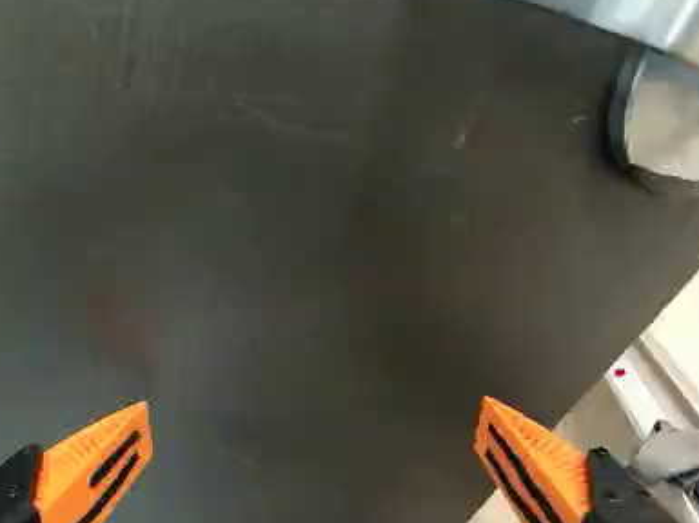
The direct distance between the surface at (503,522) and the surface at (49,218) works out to 116.7 cm.
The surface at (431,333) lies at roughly 18.8 cm from the camera.
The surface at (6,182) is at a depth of 12.0 cm.
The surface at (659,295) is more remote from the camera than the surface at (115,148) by 8.9 cm.
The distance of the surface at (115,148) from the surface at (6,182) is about 3.4 cm.
